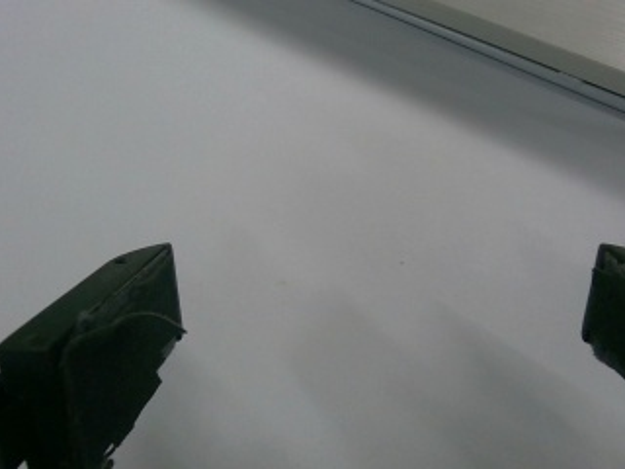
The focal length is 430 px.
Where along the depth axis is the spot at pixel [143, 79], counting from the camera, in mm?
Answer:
Approx. 204 millimetres.
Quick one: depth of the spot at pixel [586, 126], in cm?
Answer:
Approx. 16.1 centimetres.
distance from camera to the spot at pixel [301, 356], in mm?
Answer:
Approx. 129 millimetres.
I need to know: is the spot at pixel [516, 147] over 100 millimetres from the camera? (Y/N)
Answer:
Y.
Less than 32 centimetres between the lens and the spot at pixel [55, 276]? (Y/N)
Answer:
Y.
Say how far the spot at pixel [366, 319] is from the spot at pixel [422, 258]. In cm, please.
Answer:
Approx. 2.9 centimetres.
